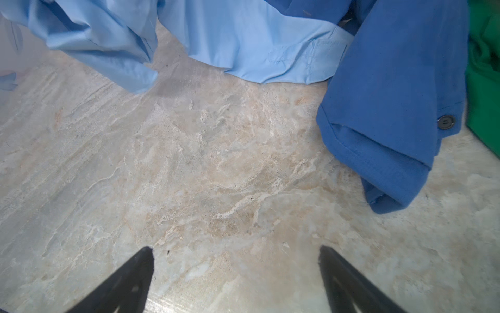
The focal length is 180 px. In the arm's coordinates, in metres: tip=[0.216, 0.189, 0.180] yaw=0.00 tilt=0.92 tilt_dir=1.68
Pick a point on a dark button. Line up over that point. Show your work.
Dark button: at (447, 120)
Going straight down, the gripper lands at: (255, 248)
Offset right in the picture ~ 0.284 m
Offset up in the picture ~ 0.153 m
Picture right, in the arm's axes = (cos(yaw), sin(yaw)) = (cos(0.00), sin(0.00)) = (1.000, 0.000)
Picture up, in the arm's axes = (-sin(yaw), cos(yaw)) = (0.000, 1.000)
Move = offset right * picture right + offset up * picture up = 0.284 * (1.000, 0.000) + 0.153 * (0.000, 1.000) = (0.284, 0.153) m
Goal = tip + move = (0.216, 0.189) + (0.284, 0.153) = (0.500, 0.342) m
Length of the move = sqrt(0.284**2 + 0.153**2) = 0.323 m
Lined up to begin with (within 0.02 m)? 0.323 >= 0.02, so no
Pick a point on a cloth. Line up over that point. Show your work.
Cloth: at (266, 47)
Going straight down, the gripper lands at: (255, 248)
Offset right in the picture ~ 0.040 m
Offset up in the picture ~ 0.331 m
Picture right, in the arm's axes = (cos(yaw), sin(yaw)) = (cos(0.00), sin(0.00)) = (1.000, 0.000)
Picture up, in the arm's axes = (-sin(yaw), cos(yaw)) = (0.000, 1.000)
Move = offset right * picture right + offset up * picture up = 0.040 * (1.000, 0.000) + 0.331 * (0.000, 1.000) = (0.040, 0.331) m
Goal = tip + move = (0.216, 0.189) + (0.040, 0.331) = (0.256, 0.520) m
Length of the move = sqrt(0.040**2 + 0.331**2) = 0.333 m
Lined up to begin with (within 0.02 m)? 0.333 >= 0.02, so no
